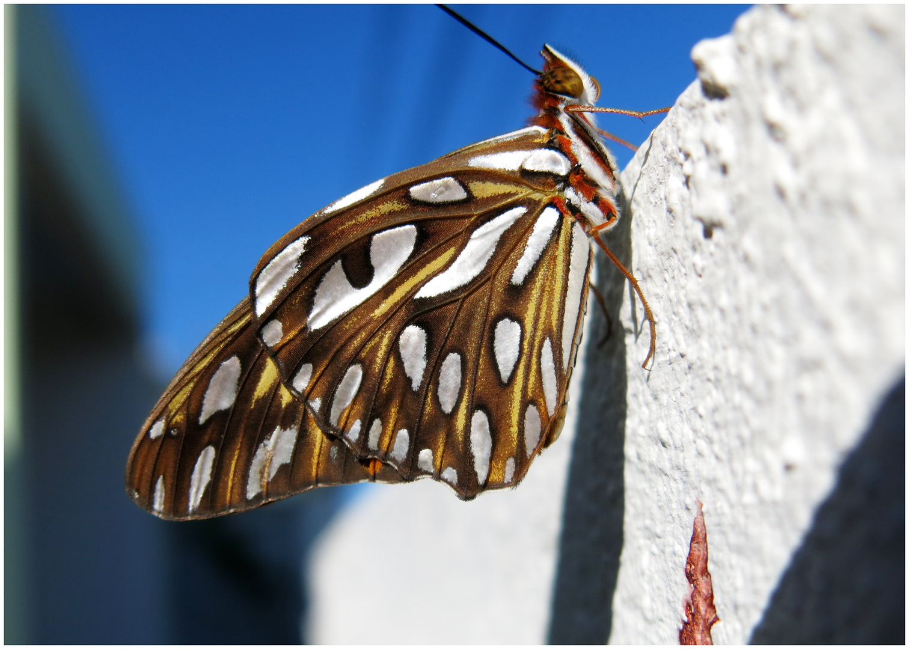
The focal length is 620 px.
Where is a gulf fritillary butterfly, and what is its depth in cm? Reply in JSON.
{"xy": [399, 327], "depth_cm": 5.0}
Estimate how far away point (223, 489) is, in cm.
5.4
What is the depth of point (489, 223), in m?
0.050
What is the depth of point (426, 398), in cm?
5.1
